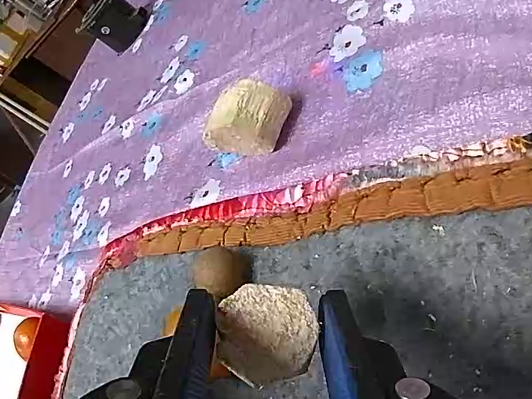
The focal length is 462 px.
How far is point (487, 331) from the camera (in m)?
0.12
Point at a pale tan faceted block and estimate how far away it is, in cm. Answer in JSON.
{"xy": [269, 331], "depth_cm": 10.9}
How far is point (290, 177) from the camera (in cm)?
20.8
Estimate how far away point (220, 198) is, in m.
0.24
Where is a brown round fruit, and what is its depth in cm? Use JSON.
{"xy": [218, 269], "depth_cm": 18.9}
